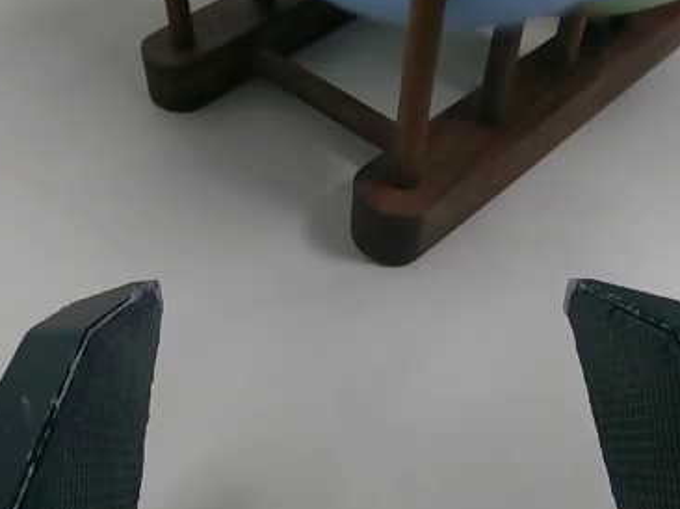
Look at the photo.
* **pixel column 430, row 151 z-depth:** 8 inches
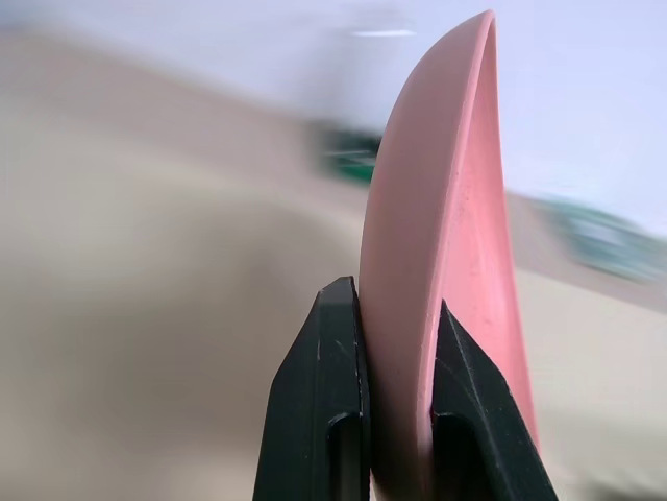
* **pixel column 373, row 317 z-depth:** 3 inches
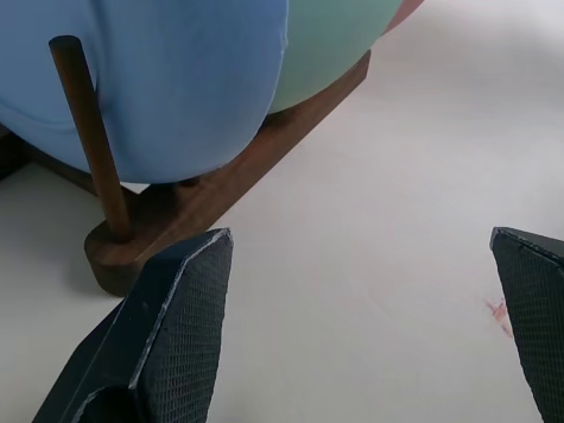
* **pixel column 173, row 360 z-depth:** 3 inches
